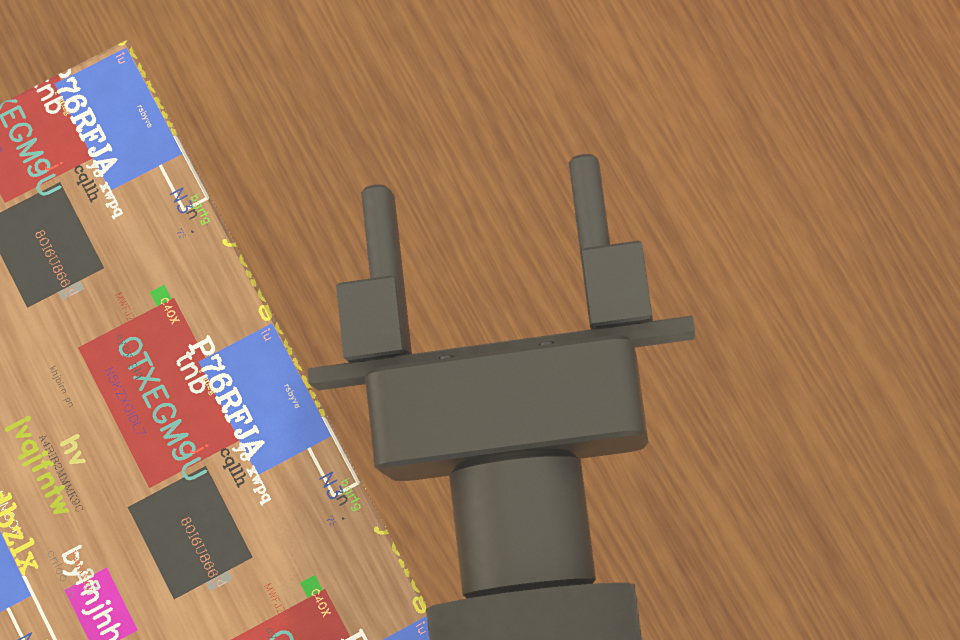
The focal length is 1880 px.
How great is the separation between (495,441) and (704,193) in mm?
1265

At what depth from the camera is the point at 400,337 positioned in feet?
2.093

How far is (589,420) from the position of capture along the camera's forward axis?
613 mm

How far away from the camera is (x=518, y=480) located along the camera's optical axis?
612 millimetres

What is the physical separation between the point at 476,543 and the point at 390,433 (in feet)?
0.151

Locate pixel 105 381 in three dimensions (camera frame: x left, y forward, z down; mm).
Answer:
(181, 910, 30)

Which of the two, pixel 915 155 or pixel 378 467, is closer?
pixel 378 467

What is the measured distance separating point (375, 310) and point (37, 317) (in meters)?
0.329

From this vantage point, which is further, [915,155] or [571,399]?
[915,155]

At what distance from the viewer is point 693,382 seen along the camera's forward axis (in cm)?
181.4

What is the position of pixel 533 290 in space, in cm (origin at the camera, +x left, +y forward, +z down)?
(-5.2, 183.2, -2.9)

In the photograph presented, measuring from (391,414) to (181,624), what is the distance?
0.309 metres

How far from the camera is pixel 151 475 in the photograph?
90.1 centimetres

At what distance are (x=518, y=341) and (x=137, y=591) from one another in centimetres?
33.1

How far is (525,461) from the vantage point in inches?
24.17

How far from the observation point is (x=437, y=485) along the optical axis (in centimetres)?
179.5

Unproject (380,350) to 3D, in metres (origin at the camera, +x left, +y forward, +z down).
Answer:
(0.034, 0.638, 0.010)

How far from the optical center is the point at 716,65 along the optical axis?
1.877 metres

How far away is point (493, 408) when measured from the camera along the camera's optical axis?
61.7cm

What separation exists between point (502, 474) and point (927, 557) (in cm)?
125.2
